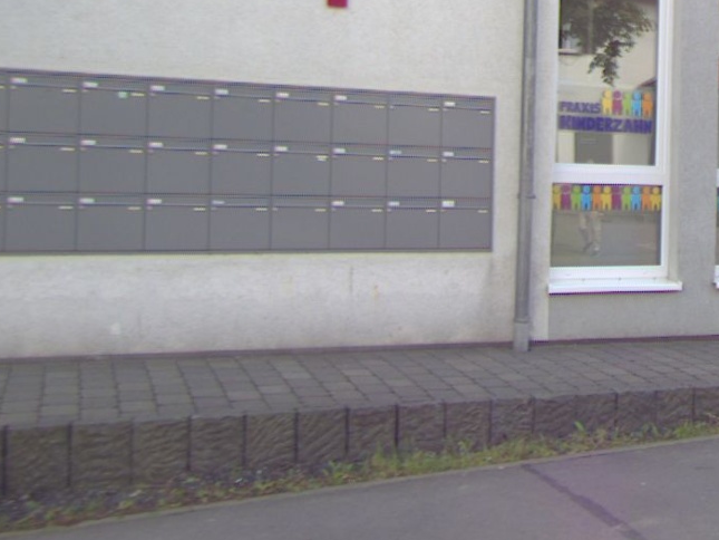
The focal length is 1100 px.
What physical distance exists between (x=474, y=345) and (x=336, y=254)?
1130 millimetres

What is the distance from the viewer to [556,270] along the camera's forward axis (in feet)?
26.2

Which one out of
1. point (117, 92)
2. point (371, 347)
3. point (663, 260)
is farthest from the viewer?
point (663, 260)

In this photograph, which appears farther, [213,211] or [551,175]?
[551,175]

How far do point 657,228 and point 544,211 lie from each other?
96 cm

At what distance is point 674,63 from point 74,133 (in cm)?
414

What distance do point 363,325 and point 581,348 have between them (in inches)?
60.1

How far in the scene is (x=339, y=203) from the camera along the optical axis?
7.39m

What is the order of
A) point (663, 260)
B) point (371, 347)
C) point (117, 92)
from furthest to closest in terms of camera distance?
point (663, 260) → point (371, 347) → point (117, 92)

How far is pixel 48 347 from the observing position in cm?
706

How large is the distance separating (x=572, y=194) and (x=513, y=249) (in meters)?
0.73

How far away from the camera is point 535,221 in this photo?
7.77 meters

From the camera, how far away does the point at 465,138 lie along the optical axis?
755 cm

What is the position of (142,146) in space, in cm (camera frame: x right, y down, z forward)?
(-127, -72, 706)

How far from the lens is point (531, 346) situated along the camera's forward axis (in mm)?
7624

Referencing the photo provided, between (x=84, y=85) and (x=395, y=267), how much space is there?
7.18 ft

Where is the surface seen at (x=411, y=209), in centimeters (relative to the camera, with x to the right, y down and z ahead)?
(36, -39, 753)

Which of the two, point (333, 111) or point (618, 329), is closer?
point (333, 111)

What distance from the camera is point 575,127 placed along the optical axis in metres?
7.96

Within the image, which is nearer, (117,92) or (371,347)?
(117,92)

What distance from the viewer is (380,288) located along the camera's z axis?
24.7 feet

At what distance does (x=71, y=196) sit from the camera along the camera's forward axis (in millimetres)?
6991

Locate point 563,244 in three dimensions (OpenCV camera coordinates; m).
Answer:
(1.49, -0.16, 8.06)
